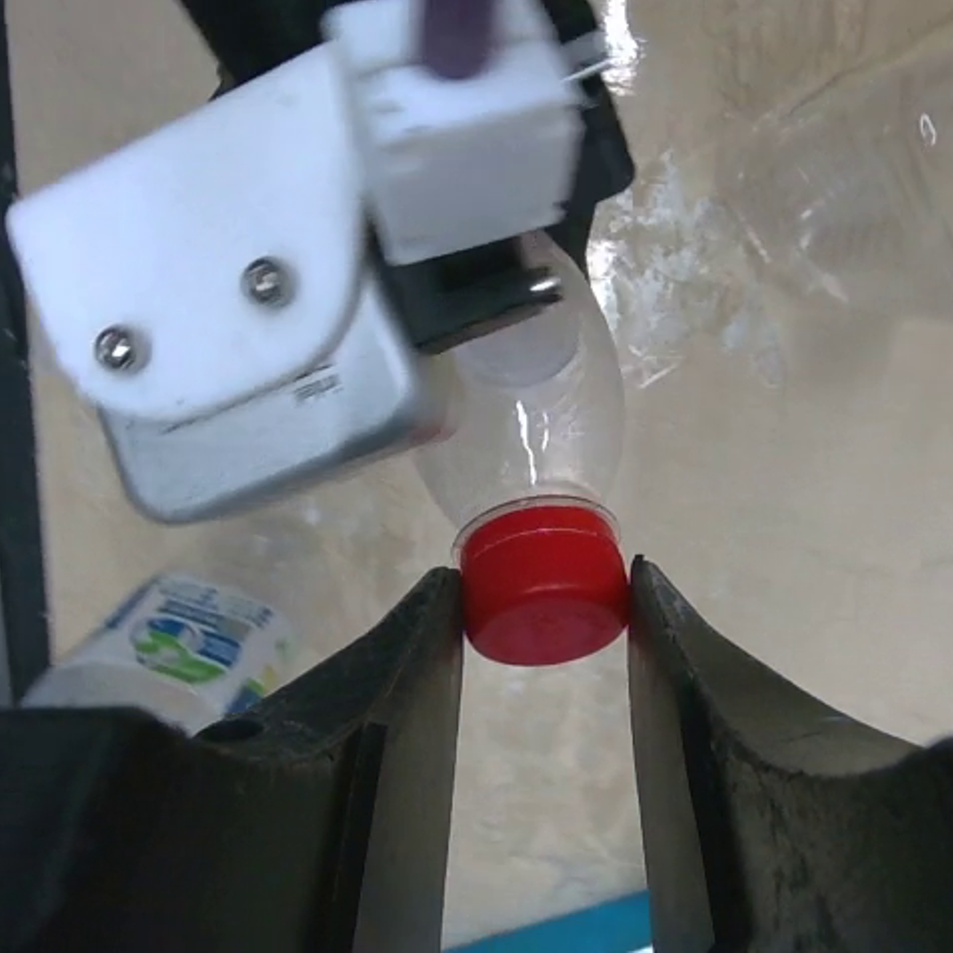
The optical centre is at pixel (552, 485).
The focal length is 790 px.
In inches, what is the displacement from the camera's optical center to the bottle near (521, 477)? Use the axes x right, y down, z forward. (-0.2, -0.1, 6.0)
